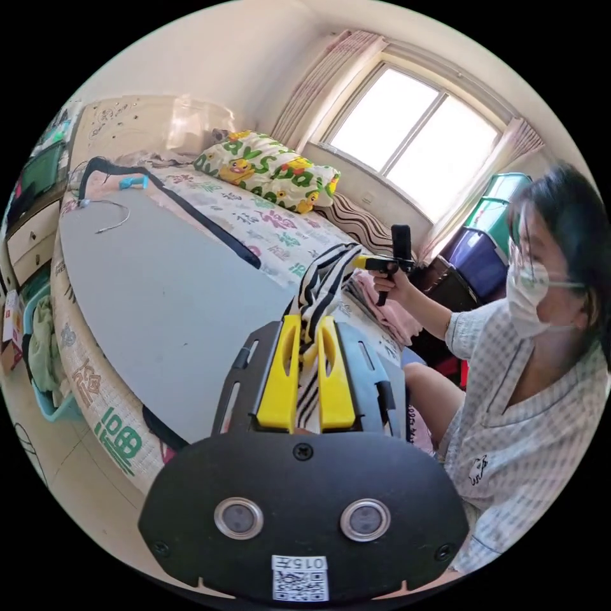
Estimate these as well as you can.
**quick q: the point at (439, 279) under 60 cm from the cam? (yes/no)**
no

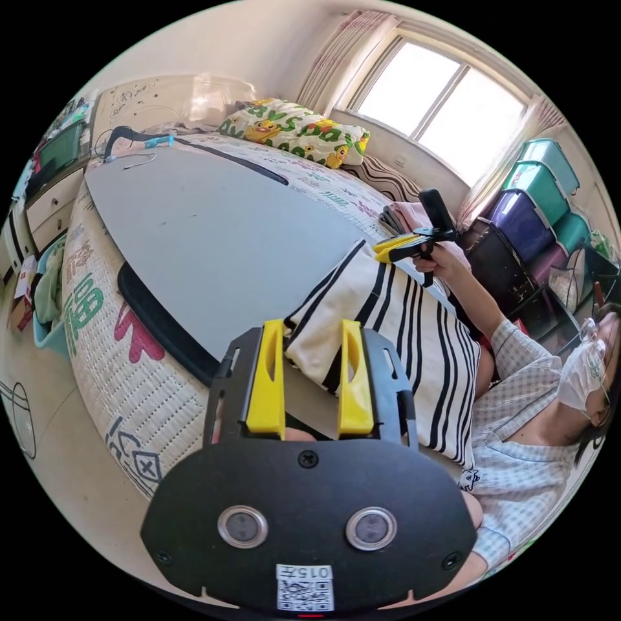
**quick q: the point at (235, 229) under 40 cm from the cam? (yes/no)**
yes

